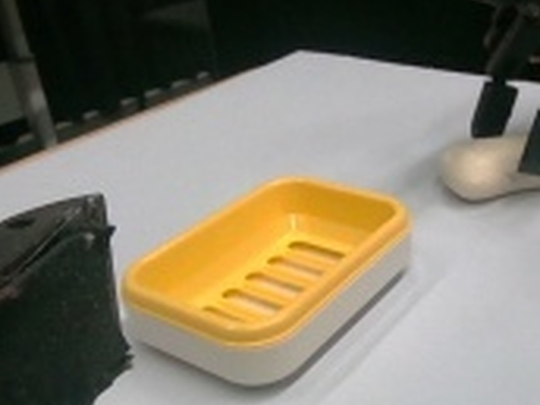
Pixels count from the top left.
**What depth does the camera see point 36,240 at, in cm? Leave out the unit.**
8.3

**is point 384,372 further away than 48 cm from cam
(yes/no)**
No

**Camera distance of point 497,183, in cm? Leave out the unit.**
40.3

